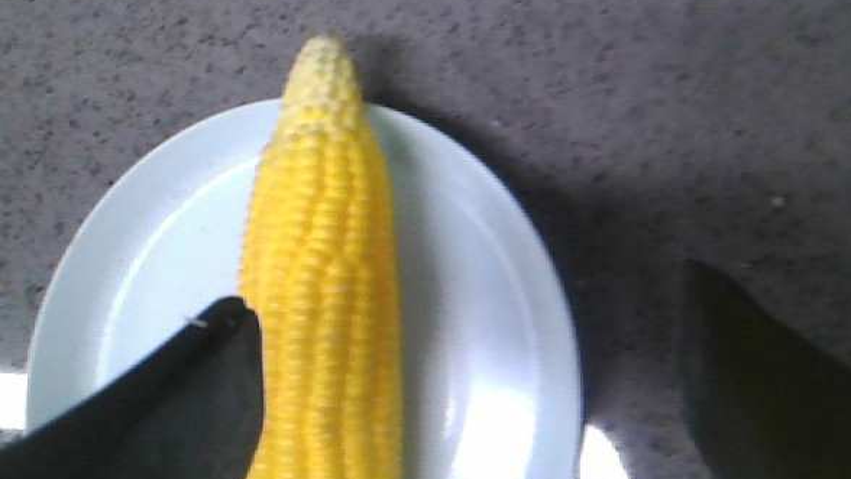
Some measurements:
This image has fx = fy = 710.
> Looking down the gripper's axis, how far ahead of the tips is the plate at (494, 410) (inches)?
3.1in
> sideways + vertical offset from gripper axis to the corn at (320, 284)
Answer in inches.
1.6in left and 1.1in down
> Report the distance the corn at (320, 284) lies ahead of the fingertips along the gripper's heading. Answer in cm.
6.5cm
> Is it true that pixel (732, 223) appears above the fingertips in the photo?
yes
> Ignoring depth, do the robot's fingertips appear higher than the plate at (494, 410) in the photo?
yes
